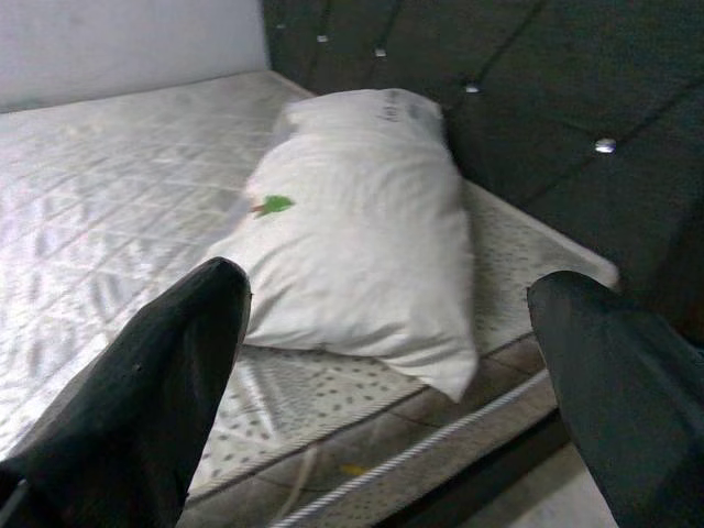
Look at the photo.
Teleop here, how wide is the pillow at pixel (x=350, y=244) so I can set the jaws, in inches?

Roughly 11.5 in.

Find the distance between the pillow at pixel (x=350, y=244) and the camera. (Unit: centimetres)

The depth is 49.3 cm.

